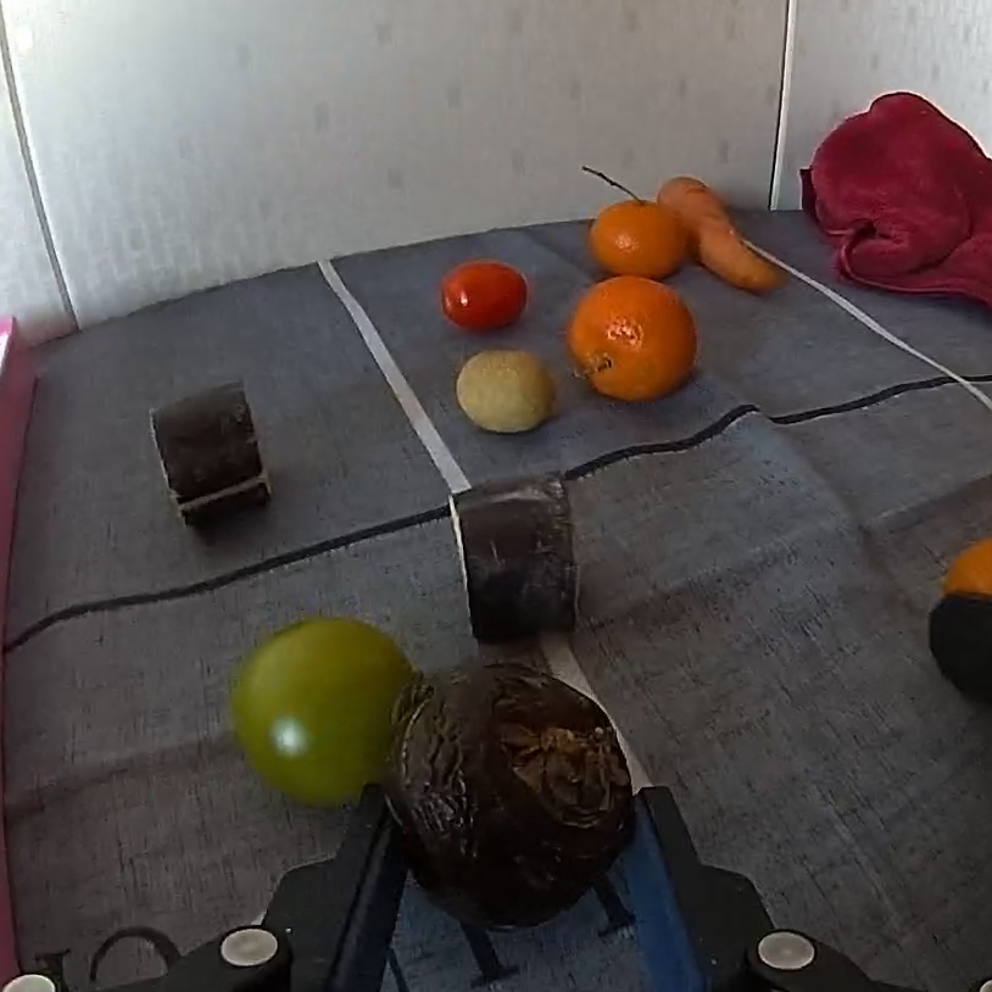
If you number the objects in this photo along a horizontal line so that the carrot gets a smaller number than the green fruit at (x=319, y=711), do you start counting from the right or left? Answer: right
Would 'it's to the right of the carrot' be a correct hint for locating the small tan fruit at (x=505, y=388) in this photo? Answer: no
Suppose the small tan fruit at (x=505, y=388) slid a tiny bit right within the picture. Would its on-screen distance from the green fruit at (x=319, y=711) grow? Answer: yes
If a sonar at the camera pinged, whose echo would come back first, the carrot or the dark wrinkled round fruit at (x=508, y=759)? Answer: the dark wrinkled round fruit
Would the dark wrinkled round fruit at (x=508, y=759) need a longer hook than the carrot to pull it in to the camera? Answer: no
